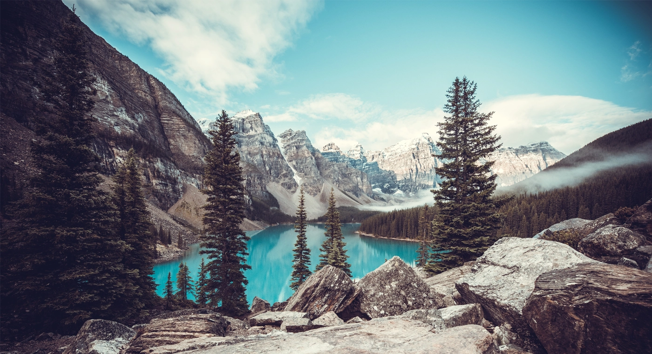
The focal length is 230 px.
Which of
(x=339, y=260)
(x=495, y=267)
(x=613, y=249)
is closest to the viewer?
(x=495, y=267)

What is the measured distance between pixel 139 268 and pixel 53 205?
1077 centimetres

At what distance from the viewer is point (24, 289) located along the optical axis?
10711 mm

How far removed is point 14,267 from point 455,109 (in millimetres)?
26646

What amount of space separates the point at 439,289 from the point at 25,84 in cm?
12698

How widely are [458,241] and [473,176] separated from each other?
4.54 m

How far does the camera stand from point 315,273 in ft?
37.0

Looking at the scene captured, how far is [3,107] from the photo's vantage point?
2613 inches

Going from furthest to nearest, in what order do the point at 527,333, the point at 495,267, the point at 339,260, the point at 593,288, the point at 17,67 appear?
the point at 17,67 > the point at 339,260 > the point at 495,267 > the point at 527,333 > the point at 593,288

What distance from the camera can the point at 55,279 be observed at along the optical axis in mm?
11281

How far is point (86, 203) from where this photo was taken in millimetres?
12375

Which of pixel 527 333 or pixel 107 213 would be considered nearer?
pixel 527 333

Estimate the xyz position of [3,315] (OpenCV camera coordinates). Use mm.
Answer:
(-14683, 6278, 10367)

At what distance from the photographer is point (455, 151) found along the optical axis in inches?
653

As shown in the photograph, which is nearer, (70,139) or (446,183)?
(70,139)

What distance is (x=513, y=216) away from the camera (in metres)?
76.4

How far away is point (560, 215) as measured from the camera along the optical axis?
2906 inches

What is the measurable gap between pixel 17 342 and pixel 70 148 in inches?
358

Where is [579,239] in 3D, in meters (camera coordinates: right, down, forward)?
(12.97, 3.21, 11.69)

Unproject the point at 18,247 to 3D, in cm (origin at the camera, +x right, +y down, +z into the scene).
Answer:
(-1501, 342, 1114)

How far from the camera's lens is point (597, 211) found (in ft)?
223

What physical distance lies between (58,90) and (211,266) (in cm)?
1448

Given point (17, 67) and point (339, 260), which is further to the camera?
point (17, 67)
